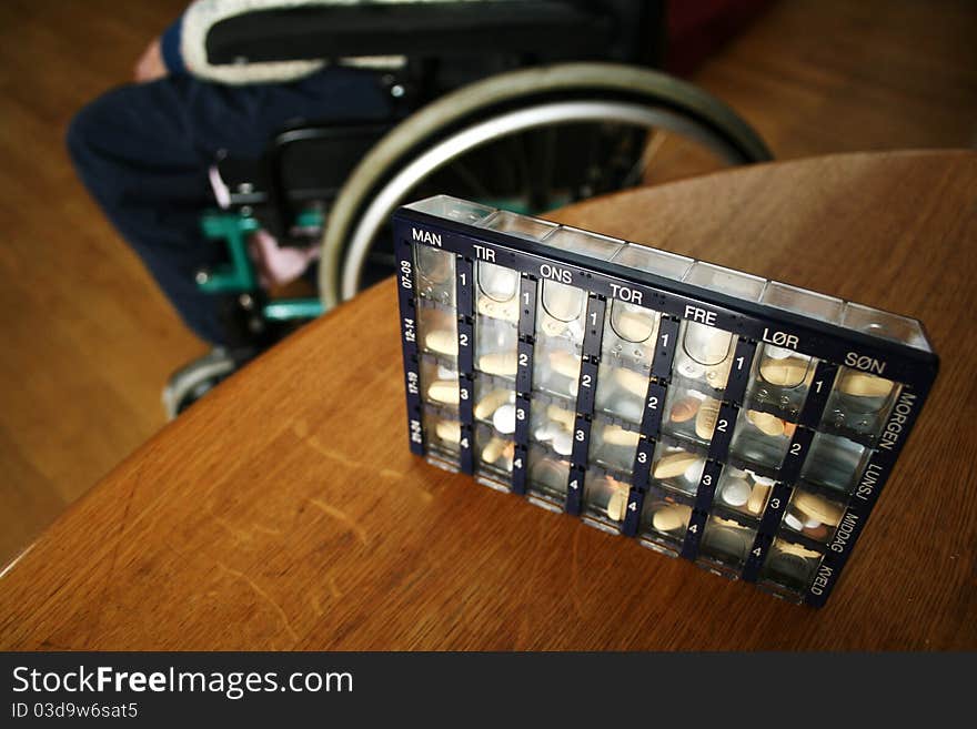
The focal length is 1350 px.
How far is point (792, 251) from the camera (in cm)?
151.2
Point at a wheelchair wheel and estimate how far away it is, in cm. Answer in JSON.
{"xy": [512, 123], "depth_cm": 178.7}
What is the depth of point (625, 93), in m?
1.802
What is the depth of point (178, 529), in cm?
126.9
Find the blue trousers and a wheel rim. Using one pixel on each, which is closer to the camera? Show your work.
Blue trousers: pixel (178, 157), depth ≈ 216.8 cm
Wheel rim: pixel (501, 131), depth ≈ 178.1 cm
Compare the depths: 178.1 < 216.8
Answer: wheel rim
